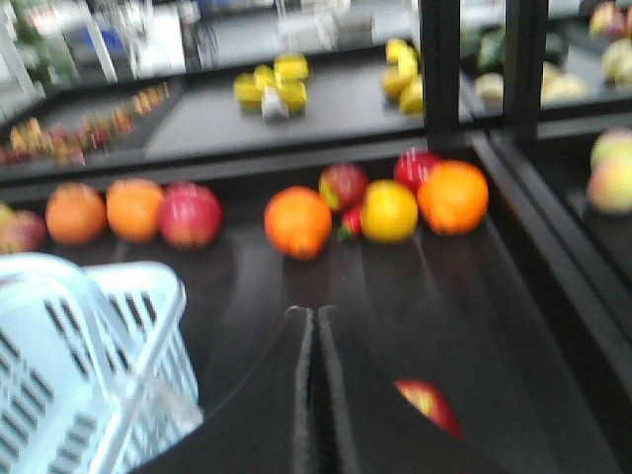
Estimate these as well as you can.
How do I reposition the tool tip sideways and up or down so it's aimed at the red apple seen at (430, 403), in centimetres? right: 8.3 centimeters and down: 18.7 centimeters
how much further forward from the gripper tips to the red apple seen at (430, 403)
Report lengths in centimetres. 19.0 centimeters
